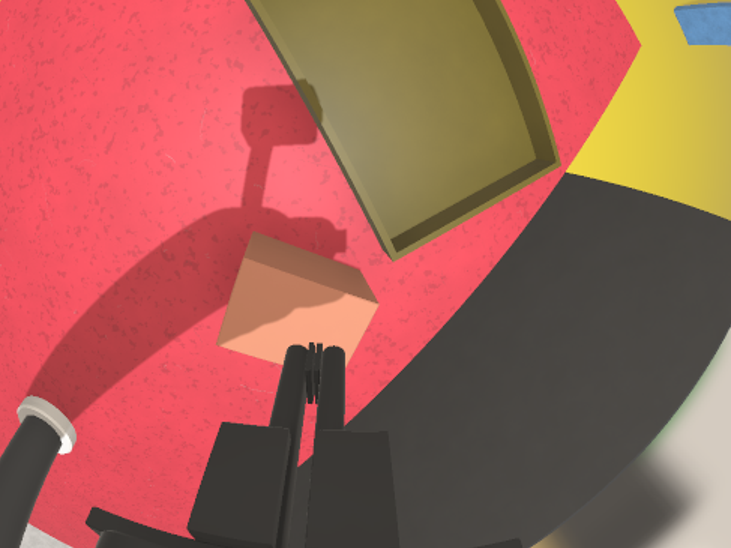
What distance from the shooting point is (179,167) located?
0.689 feet

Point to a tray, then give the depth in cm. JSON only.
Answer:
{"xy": [409, 75], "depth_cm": 22.0}

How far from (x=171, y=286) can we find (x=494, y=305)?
2.166 feet

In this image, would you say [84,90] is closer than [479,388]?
Yes

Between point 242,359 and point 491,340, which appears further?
point 491,340

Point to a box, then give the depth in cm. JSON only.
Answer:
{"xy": [294, 302], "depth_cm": 20.4}

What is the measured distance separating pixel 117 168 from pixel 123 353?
0.566ft

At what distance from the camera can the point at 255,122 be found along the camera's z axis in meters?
0.212

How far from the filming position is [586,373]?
45.7 cm

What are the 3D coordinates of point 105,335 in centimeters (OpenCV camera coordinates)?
(-24.2, 5.9, 24.2)

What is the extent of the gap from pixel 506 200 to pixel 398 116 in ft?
0.414

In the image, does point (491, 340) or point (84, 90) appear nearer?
point (84, 90)

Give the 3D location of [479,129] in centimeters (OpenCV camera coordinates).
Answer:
(9.6, -11.9, 24.8)

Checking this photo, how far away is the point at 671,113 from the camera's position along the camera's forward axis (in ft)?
3.575

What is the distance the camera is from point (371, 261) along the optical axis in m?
0.274

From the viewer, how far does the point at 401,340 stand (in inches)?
12.27

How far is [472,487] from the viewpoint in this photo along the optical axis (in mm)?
493

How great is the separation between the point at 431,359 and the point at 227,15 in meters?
0.769

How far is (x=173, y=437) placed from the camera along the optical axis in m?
0.302
